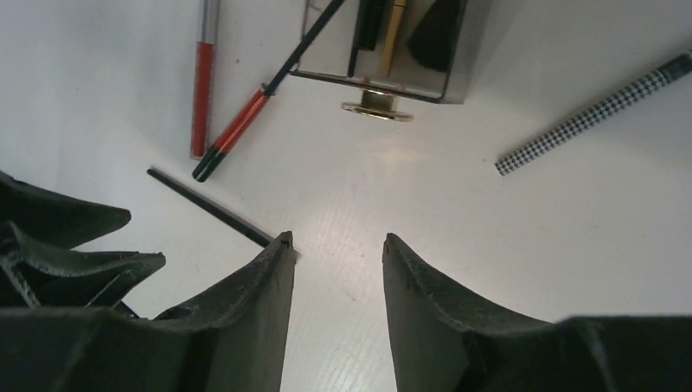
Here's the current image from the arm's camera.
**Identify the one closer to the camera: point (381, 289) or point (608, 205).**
Point (608, 205)

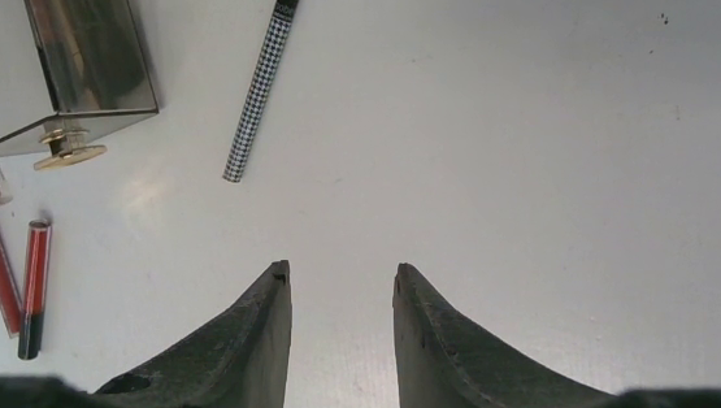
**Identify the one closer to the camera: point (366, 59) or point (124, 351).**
Point (366, 59)

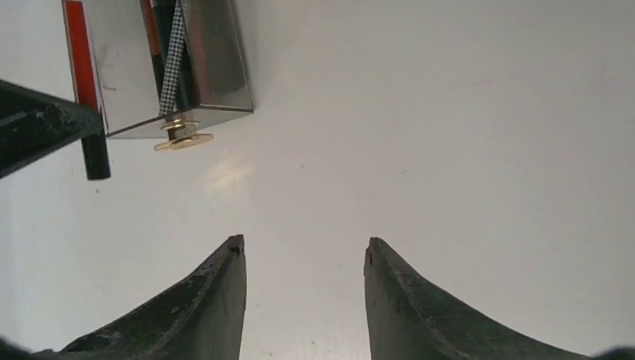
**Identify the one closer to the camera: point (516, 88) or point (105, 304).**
Point (516, 88)

